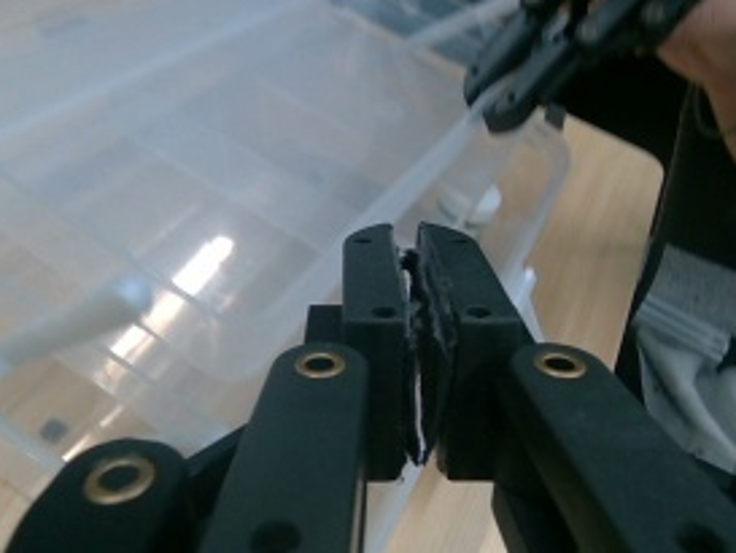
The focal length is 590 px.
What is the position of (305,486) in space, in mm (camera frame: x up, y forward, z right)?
(-20, 55, -6)

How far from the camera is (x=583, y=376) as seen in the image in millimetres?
72

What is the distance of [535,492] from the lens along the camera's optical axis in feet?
0.238

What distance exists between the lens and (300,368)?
75mm

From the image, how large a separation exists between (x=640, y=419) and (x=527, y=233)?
0.253m

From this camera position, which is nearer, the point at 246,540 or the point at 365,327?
the point at 246,540

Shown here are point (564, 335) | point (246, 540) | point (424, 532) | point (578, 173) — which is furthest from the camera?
point (578, 173)

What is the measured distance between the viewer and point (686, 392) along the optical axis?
0.405m

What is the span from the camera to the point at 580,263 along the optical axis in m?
0.454

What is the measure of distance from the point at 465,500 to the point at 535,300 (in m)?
0.162

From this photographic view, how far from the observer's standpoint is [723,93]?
0.321 meters

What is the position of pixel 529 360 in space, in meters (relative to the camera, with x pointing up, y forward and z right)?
(-0.011, 0.075, 0.021)

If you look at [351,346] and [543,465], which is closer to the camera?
[543,465]

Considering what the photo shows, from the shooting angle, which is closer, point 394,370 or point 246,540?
point 246,540

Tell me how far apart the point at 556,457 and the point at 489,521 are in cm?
26.8

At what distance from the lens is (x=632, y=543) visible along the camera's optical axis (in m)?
0.048

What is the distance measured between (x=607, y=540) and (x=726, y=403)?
0.419 meters

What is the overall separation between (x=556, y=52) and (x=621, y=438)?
7.92 inches

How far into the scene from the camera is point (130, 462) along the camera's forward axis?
0.062 m

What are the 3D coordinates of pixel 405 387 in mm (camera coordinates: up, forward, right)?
(-17, 88, 6)

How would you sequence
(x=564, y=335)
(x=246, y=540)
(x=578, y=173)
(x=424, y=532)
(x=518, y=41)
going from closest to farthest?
(x=246, y=540), (x=518, y=41), (x=424, y=532), (x=564, y=335), (x=578, y=173)

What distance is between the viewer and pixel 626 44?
22.8 centimetres

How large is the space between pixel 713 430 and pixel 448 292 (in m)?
0.353
